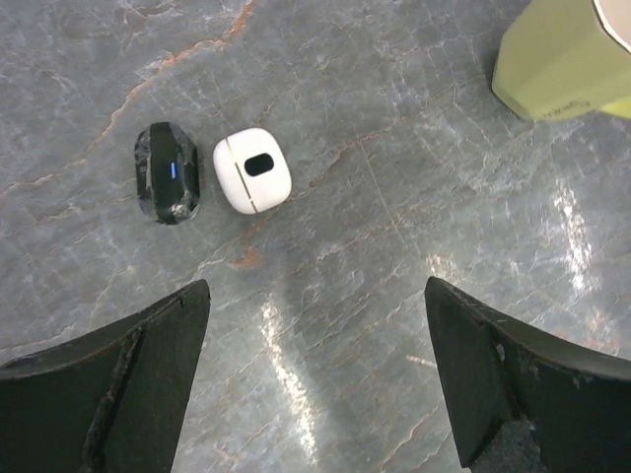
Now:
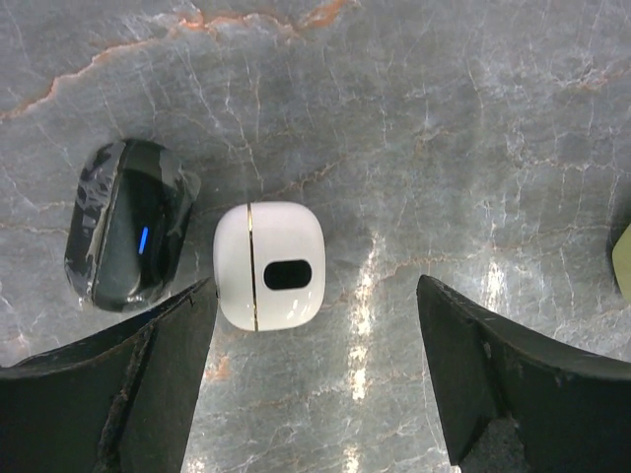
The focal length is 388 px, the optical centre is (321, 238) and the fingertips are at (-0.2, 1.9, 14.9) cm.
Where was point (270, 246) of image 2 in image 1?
[242, 151]
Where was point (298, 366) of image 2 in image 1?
[300, 240]
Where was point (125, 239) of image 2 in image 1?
[163, 171]
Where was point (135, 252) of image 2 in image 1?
[171, 177]
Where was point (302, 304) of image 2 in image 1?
[276, 181]
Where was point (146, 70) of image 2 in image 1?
[153, 92]
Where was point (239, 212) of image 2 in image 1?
[222, 143]
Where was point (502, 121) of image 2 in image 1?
[368, 39]
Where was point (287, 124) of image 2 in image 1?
[237, 91]
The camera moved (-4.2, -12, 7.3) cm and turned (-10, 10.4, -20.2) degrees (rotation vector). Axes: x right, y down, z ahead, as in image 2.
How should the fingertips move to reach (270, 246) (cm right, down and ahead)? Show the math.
In image 1: (242, 151)
Lens distortion: small
Without the rotation = (242, 151) rotated by (10, -10.4, 20.2) degrees = (211, 33)
Shift in y = 33 - 246 = -213 px
Pixels from centre = 33 - 238 = -205 px
Depth = (focal length * move down - pixels from centre * move ahead) / shift = (388 * (-12) - (-205) * 7.3) / (-213) = (-4656 - (-1496.5)) / (-213) = -3159.5 / (-213) = 14.8 cm
Right of the camera = (x - centre x) * depth / focal length = (270 - 321) * 14.8 / 388 = -1.9 cm
Down from the camera = (y - centre y) * depth / focal length = (246 - 238) * 14.8 / 388 = 0.3 cm
Offset = (right, down, depth) - fingertips = (-1.9, 0.3, 14.8) - (-0.2, 1.9, 14.9) = (-1.7, -1.6, -0.1) cm
Between the fingers? maybe
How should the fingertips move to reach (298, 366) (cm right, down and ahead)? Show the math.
In image 1: (300, 240)
Lens distortion: small
Without the rotation = (300, 240) rotated by (10, -10.4, 20.2) degrees = (241, 152)
Shift in y = 152 - 366 = -214 px
Pixels from centre = 152 - 238 = -86 px
Depth = (focal length * move down - pixels from centre * move ahead) / shift = (388 * (-12) - (-86) * 7.3) / (-214) = (-4656 - (-627.8)) / (-214) = -4028.2 / (-214) = 18.8 cm
Right of the camera = (x - centre x) * depth / focal length = (298 - 321) * 18.8 / 388 = -1.1 cm
Down from the camera = (y - centre y) * depth / focal length = (366 - 238) * 18.8 / 388 = 6.2 cm
Offset = (right, down, depth) - fingertips = (-1.1, 6.2, 18.8) - (-0.2, 1.9, 14.9) = (-0.9, 4.3, 3.9) cm
Between the fingers? no
